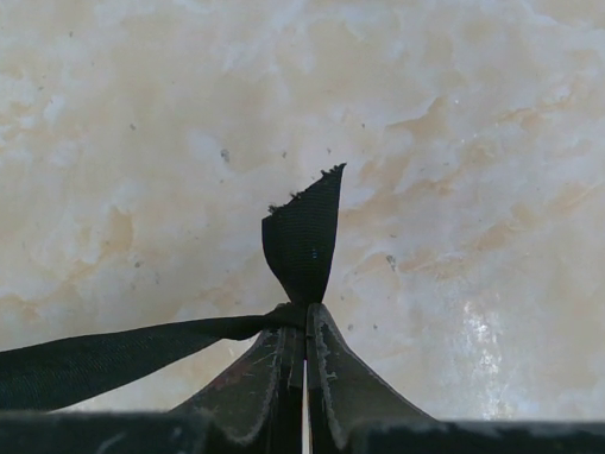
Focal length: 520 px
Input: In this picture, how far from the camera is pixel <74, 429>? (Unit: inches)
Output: 1.3 in
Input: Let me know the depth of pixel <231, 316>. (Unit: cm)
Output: 21.3 cm
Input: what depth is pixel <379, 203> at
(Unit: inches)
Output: 8.5 in
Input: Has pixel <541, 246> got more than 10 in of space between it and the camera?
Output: no
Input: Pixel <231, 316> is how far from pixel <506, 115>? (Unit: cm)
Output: 14.2 cm
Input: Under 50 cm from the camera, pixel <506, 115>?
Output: yes
